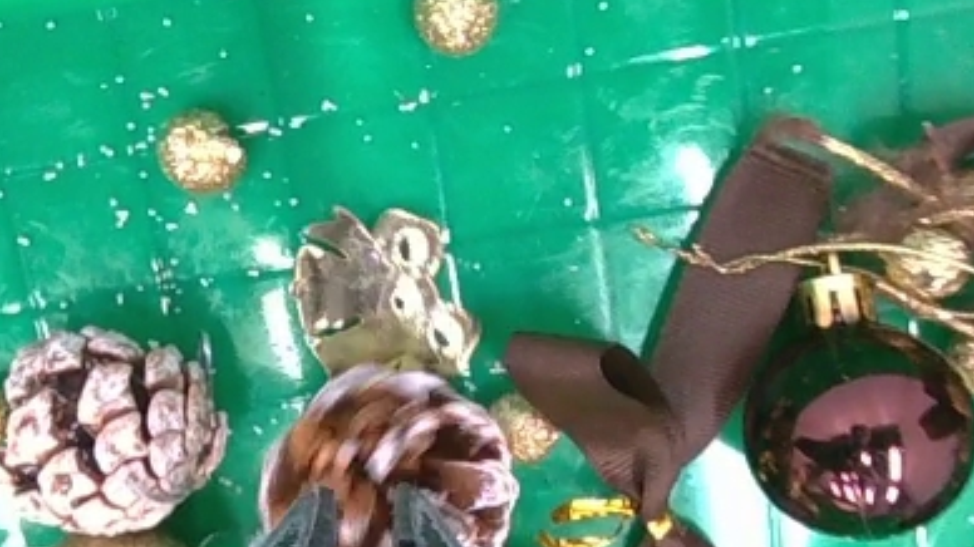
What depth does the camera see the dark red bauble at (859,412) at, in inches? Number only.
6.2

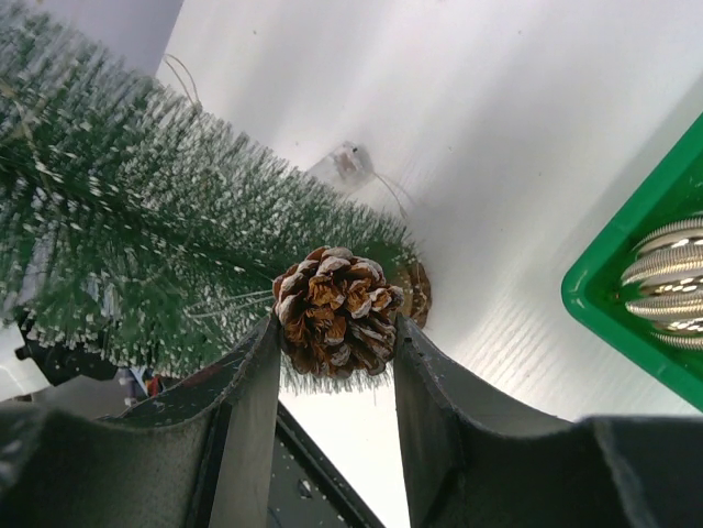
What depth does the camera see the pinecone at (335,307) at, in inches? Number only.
5.2

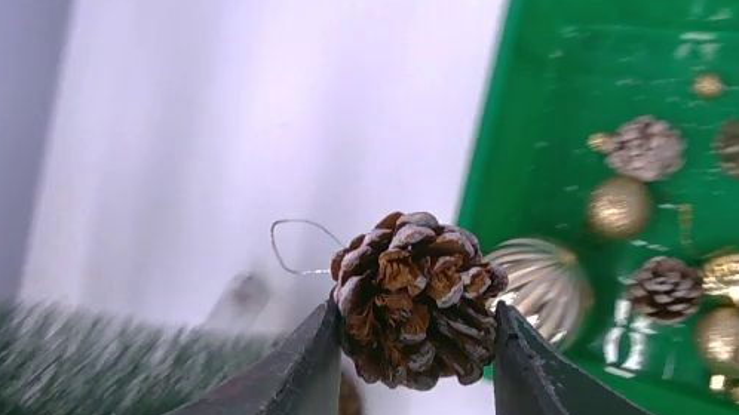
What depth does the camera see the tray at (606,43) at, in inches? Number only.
14.8

